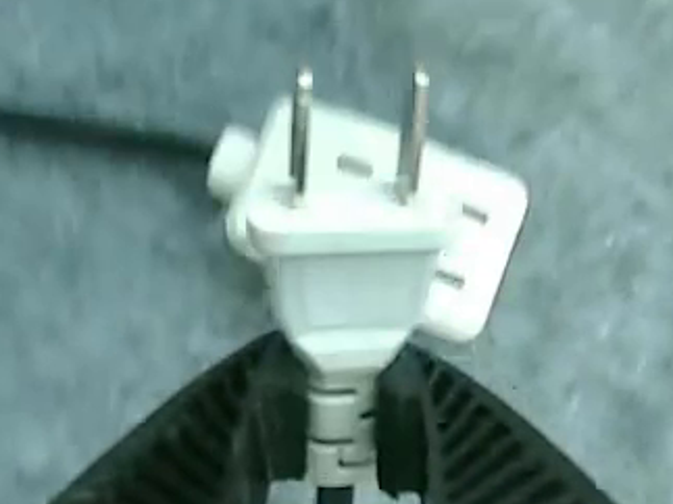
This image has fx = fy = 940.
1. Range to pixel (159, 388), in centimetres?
18.1 centimetres
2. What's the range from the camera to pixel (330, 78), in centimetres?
18.2 centimetres
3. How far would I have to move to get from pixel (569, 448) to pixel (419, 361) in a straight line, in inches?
2.7 inches
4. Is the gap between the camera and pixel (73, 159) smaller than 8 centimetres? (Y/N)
N
